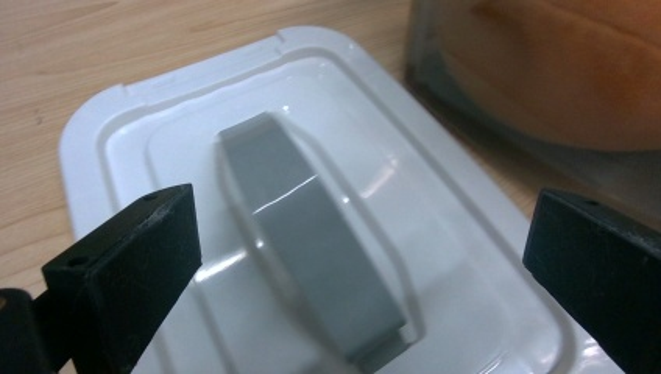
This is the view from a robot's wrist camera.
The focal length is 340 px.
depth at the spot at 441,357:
130 mm
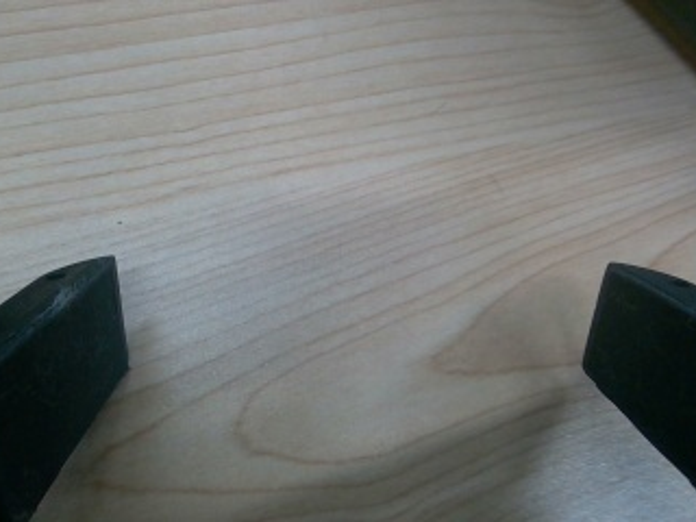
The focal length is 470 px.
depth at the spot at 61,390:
64 mm
